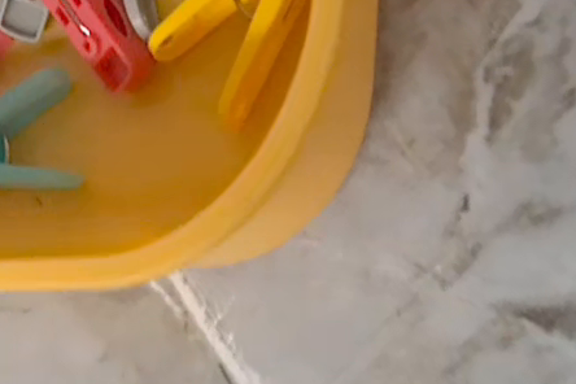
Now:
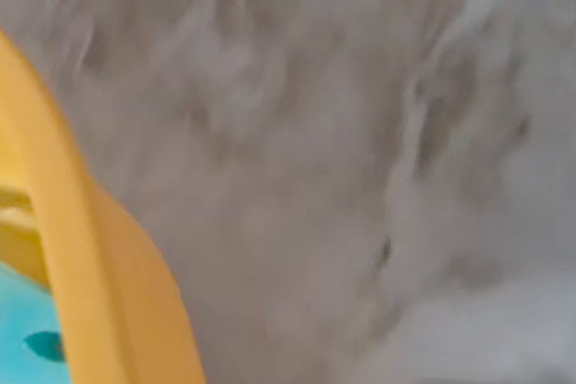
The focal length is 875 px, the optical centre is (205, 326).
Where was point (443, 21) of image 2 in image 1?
[504, 20]
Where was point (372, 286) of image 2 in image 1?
[455, 231]
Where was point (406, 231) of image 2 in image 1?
[481, 185]
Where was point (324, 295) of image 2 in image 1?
[417, 241]
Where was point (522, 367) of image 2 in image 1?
out of view
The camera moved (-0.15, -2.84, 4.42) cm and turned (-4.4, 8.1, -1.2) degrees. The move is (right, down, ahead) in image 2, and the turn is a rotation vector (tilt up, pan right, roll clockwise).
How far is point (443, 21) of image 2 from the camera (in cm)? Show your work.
Match in image 1: (504, 20)
Lens distortion: small, but non-square pixels can throw off triangulation
Depth by eye ≈ 15.7 cm
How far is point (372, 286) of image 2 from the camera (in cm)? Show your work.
Match in image 1: (455, 231)
Lens distortion: small, but non-square pixels can throw off triangulation
Depth by eye ≈ 16.2 cm
